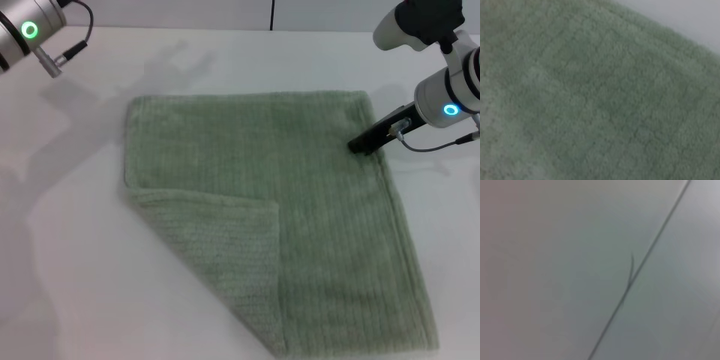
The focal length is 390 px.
I'd like the distance from the camera to pixel x=507, y=116. Tell me briefly. Depth: 22.3 centimeters.
Guess how far pixel x=615, y=106 is from the lens. Tell me briefly. That's 21.5 centimeters.
Let me know the depth of pixel x=675, y=88. Tell me briefly. Estimated at 21.4 centimeters.
Check: the ribbed green terry at x=583, y=133 nearer than 50 centimeters to camera? Yes
